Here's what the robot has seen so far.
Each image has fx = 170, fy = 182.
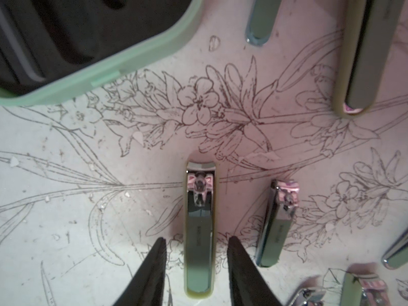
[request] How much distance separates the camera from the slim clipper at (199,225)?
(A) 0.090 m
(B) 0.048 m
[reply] (A) 0.090 m
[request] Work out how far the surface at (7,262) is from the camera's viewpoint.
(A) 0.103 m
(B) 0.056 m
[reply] (A) 0.103 m
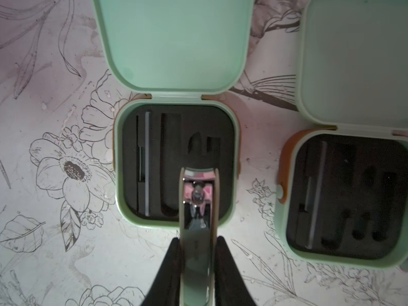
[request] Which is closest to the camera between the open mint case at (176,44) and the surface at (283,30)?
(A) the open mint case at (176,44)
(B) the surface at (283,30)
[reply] (A) the open mint case at (176,44)
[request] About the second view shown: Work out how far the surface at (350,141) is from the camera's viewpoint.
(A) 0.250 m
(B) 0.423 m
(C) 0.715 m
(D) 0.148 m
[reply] (D) 0.148 m
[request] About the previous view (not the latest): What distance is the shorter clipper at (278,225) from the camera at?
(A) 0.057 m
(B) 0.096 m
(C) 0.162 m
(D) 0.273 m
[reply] (B) 0.096 m
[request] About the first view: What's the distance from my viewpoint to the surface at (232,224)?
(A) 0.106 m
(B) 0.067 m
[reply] (A) 0.106 m
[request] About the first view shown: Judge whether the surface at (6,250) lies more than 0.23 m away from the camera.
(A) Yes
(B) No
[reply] (B) No
